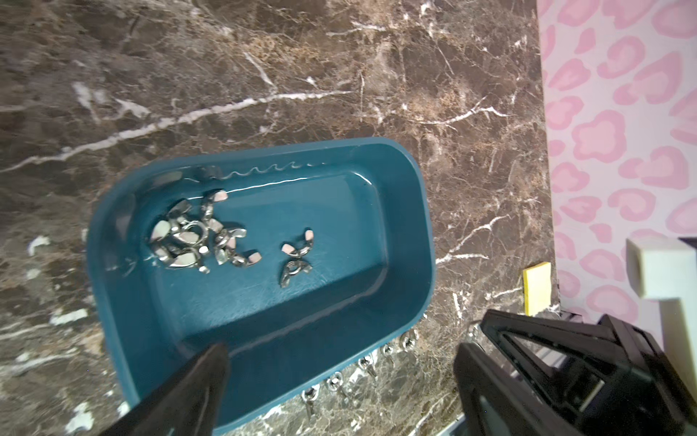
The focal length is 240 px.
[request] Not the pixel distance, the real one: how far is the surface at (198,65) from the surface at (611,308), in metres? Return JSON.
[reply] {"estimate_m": 0.793}
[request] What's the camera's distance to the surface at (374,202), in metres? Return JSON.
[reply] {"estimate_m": 0.278}
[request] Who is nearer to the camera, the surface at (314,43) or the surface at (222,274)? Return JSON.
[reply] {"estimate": "surface at (222,274)"}
